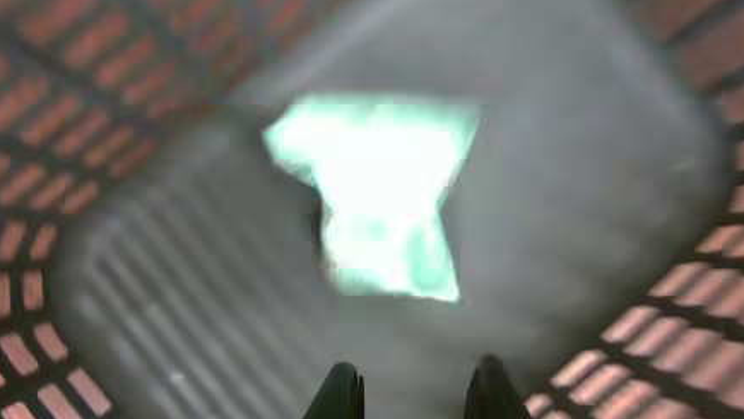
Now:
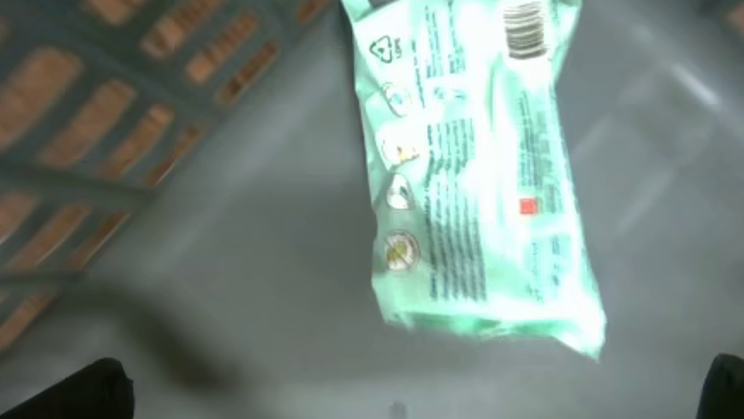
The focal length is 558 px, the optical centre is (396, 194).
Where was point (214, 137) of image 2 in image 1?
[317, 28]
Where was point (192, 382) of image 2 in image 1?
[275, 181]
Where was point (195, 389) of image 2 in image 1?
[276, 186]
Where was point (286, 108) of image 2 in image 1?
[360, 21]
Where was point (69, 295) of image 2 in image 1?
[213, 107]
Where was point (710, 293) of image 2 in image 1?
[608, 176]
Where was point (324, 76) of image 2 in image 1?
[386, 5]
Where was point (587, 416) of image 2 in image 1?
[522, 241]
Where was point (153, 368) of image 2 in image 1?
[251, 169]
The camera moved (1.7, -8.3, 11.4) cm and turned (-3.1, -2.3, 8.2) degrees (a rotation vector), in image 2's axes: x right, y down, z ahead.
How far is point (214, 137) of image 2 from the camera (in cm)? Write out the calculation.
In image 1: (317, 28)
Lens distortion: small
With the camera's turn undone = (317, 28) rotated by (3.1, 2.3, -8.2) degrees = (313, 7)
Disparity in y = 7 - 137 = -130 px
Pixels from centre = 7 - 194 = -187 px
Depth = (focal length * move down - pixels from centre * move ahead) / disparity = (558 * (-8.3) - (-187) * 11.4) / (-130) = (-4631.4 - (-2131.8)) / (-130) = -2499.6 / (-130) = 19.2 cm
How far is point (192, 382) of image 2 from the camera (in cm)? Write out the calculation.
In image 1: (275, 181)
Lens distortion: small
With the camera's turn undone = (275, 181) rotated by (3.1, 2.3, -8.2) degrees = (295, 167)
Disparity in y = 167 - 382 = -215 px
Pixels from centre = 167 - 194 = -27 px
Depth = (focal length * move down - pixels from centre * move ahead) / disparity = (558 * (-8.3) - (-27) * 11.4) / (-215) = (-4631.4 - (-307.8)) / (-215) = -4323.6 / (-215) = 20.1 cm
